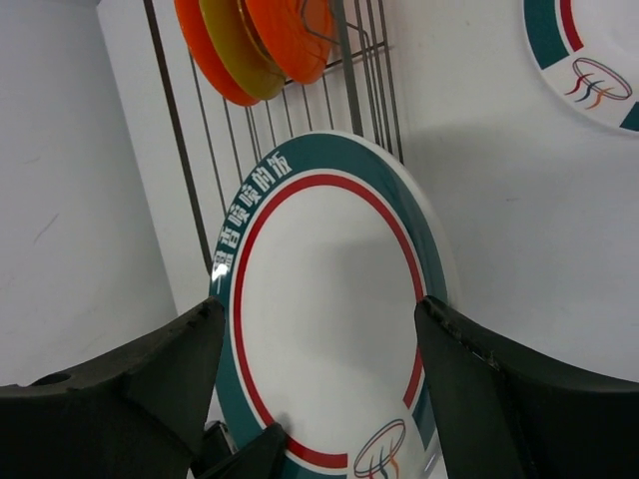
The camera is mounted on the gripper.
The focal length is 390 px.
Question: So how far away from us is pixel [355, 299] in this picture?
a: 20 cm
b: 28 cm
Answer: a

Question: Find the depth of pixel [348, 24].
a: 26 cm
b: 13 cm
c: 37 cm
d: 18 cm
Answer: c

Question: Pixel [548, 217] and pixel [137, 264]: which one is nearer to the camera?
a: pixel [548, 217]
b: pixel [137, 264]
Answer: a

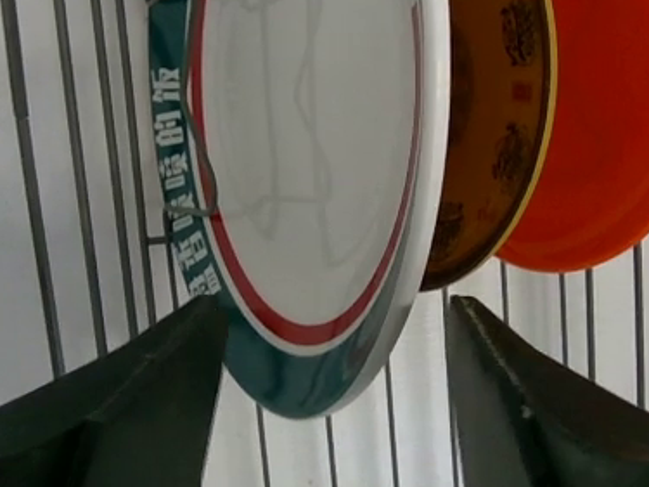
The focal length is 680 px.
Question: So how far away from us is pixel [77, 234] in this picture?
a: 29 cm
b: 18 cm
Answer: a

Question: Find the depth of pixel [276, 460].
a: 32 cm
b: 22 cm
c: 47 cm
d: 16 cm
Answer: a

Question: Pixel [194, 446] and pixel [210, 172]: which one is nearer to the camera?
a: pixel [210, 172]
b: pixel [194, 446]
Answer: b

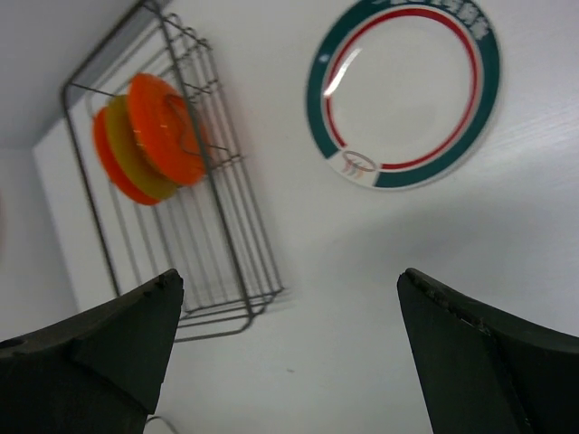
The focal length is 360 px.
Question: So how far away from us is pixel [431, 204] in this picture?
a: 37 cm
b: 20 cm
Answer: a

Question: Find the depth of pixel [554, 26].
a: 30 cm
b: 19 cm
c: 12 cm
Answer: a

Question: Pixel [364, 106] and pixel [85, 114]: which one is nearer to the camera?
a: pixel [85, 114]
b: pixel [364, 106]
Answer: b

